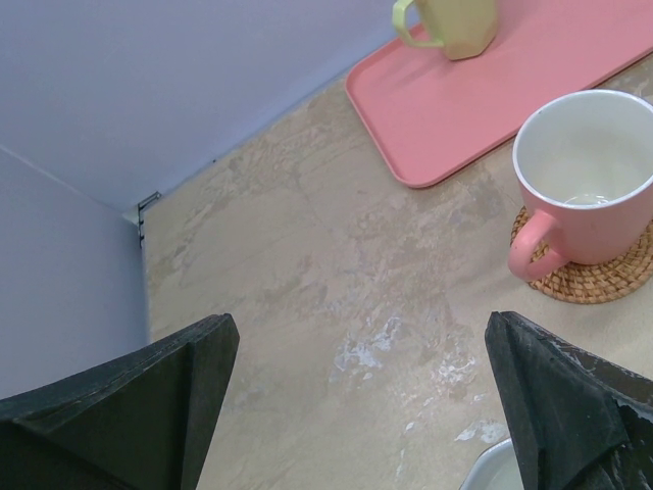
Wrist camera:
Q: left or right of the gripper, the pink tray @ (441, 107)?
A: Right.
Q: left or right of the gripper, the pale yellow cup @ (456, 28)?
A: Right.
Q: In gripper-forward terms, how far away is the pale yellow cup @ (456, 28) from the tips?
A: About 37.1cm.
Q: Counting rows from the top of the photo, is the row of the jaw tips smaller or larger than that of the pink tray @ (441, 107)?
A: Larger.
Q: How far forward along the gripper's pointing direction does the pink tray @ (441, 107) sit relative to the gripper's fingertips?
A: About 33.3cm.
